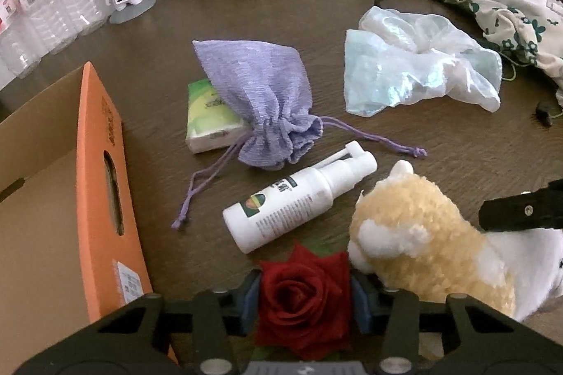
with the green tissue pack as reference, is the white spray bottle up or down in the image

Down.

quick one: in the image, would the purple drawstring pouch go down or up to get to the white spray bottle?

Down.

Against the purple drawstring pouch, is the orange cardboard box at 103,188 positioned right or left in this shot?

Left.

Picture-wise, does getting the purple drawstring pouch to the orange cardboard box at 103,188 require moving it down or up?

Down.

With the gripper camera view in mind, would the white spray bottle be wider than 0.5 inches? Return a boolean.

True

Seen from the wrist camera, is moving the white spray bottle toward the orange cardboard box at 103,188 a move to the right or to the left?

Left.

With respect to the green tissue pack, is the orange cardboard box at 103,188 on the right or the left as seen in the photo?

Left.

